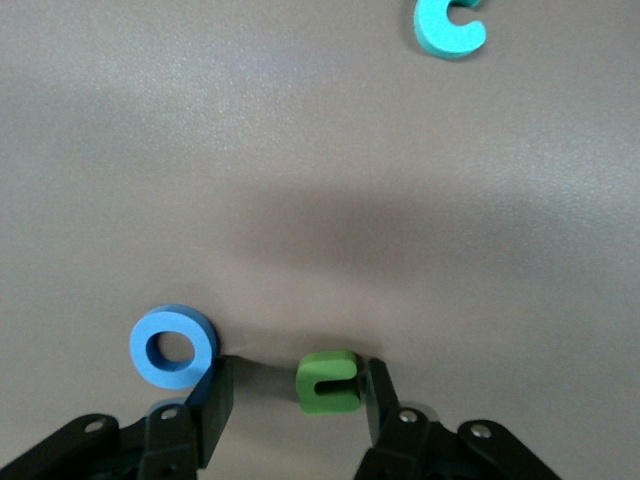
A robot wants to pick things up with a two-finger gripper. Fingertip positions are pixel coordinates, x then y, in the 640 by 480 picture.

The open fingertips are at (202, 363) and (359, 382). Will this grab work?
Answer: No

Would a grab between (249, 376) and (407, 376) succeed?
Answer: Yes

